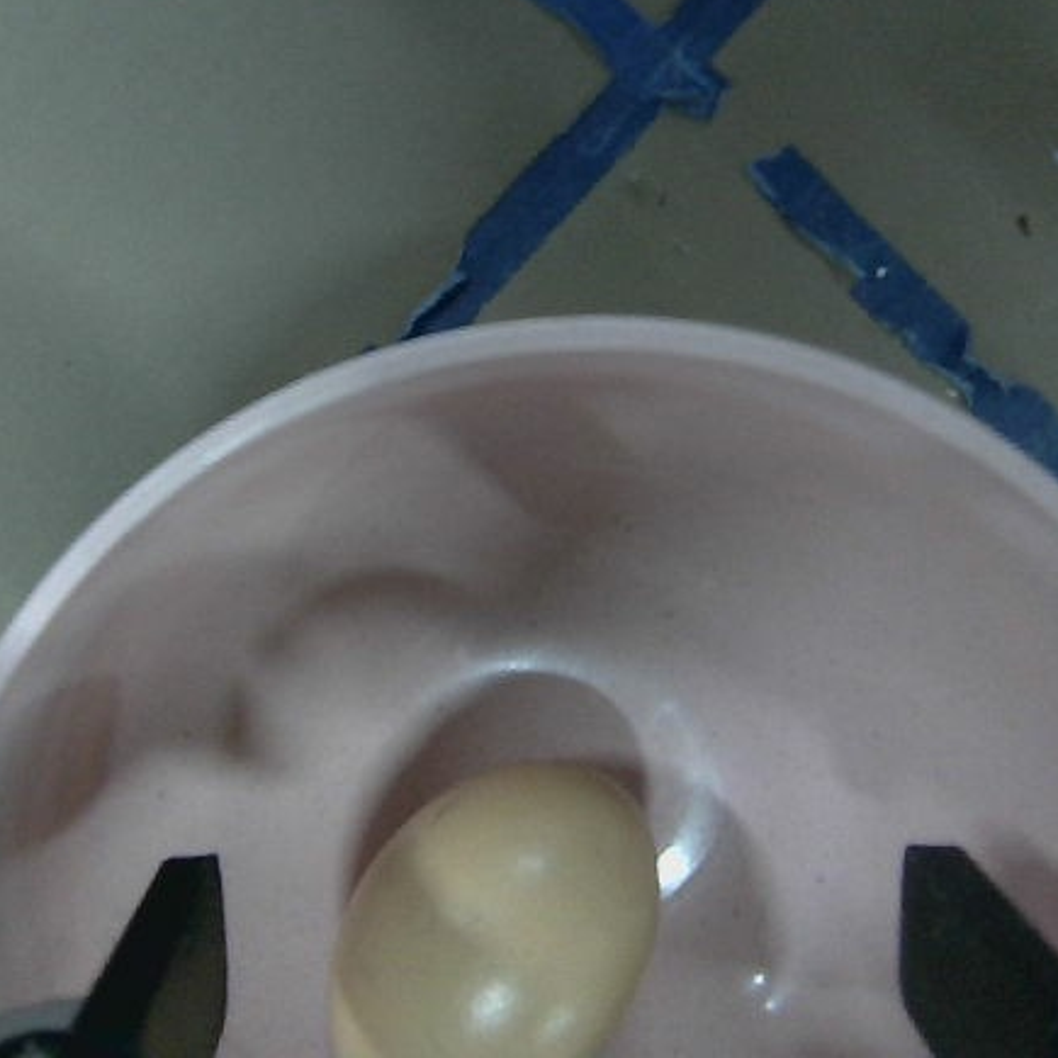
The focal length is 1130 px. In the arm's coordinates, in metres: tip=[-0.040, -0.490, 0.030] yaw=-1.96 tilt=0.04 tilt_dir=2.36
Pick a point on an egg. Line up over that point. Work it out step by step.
Egg: at (499, 923)
Going straight down, the gripper lands at: (553, 881)
Offset right in the picture ≈ -0.008 m
Offset up in the picture ≈ -0.005 m
Picture right, in the arm's axes = (cos(yaw), sin(yaw)) = (cos(-1.96), sin(-1.96)) = (-0.379, -0.925)
Picture up, in the arm's axes = (-sin(yaw), cos(yaw)) = (0.925, -0.379)
Move = offset right × picture right + offset up × picture up = -0.008 × (-0.379, -0.925) + (-0.005) × (0.925, -0.379) = (-0.002, 0.009) m
New position = tip + move = (-0.040, -0.490) + (-0.002, 0.009) = (-0.042, -0.481) m
Length of the move = √((-0.002)² + 0.009²) = 0.009 m
Already lined up (within 0.02 m)? 0.009 < 0.02, so yes
